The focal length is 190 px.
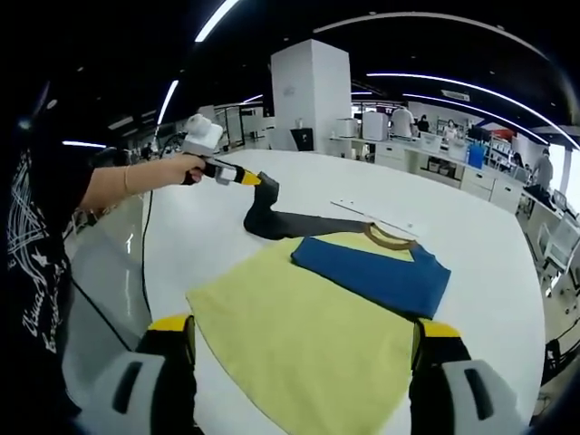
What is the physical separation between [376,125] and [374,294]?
2464mm

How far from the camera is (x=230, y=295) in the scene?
308mm

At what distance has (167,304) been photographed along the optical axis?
0.28 m

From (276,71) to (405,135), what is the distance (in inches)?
121.16

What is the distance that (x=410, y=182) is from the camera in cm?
76.8

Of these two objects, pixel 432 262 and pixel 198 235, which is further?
pixel 198 235

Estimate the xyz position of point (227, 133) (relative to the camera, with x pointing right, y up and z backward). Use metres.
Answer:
(-2.453, 3.315, -5.497)

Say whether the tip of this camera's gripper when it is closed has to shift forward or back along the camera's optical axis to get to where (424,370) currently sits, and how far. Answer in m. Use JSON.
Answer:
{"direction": "back", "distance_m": 0.077}

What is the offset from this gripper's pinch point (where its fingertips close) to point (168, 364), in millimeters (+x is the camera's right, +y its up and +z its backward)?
(-65, 1, 78)

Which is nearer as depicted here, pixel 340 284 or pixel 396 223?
pixel 340 284

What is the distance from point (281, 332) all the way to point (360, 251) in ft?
0.76

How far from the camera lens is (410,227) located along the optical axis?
0.45m

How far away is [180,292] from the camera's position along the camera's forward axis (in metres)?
0.31

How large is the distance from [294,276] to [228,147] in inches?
254.85

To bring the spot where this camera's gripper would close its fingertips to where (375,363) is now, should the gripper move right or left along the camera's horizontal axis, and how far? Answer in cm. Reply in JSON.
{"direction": "right", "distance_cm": 8.7}

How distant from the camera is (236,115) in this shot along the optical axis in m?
5.41

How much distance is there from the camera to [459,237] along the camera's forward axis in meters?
0.40

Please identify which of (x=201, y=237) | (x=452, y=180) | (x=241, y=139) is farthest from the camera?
(x=241, y=139)

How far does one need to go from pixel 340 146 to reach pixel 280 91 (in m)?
1.45

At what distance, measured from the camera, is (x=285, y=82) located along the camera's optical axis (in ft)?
8.17

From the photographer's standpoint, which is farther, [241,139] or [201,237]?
[241,139]

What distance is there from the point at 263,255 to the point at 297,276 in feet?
0.33

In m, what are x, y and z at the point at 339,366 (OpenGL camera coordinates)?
(0.050, -0.173, -0.196)

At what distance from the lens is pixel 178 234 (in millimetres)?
501

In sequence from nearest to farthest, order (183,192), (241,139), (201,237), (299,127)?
(201,237) < (183,192) < (299,127) < (241,139)

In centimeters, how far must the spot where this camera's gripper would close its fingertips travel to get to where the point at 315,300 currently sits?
17.6

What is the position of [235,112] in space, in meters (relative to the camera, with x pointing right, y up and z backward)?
(-2.237, 4.073, -5.328)
